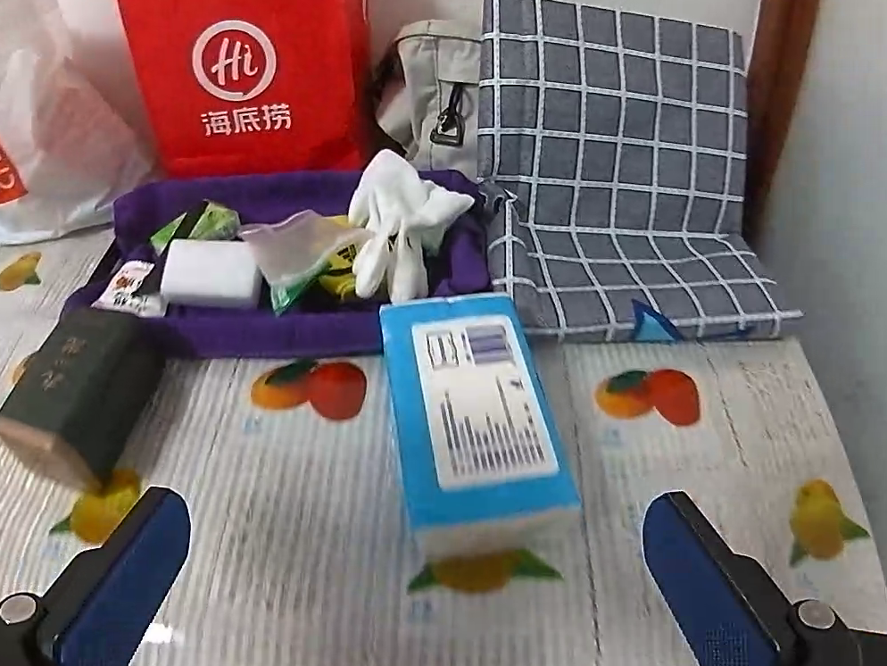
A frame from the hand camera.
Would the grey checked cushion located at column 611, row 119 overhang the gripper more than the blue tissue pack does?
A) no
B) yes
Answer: B
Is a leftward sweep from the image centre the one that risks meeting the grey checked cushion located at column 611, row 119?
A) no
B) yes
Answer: A
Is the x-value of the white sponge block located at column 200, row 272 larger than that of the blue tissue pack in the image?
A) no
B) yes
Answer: A
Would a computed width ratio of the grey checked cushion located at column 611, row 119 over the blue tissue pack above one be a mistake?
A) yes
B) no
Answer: B
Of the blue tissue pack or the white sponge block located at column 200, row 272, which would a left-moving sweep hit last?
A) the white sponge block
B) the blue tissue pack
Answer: A
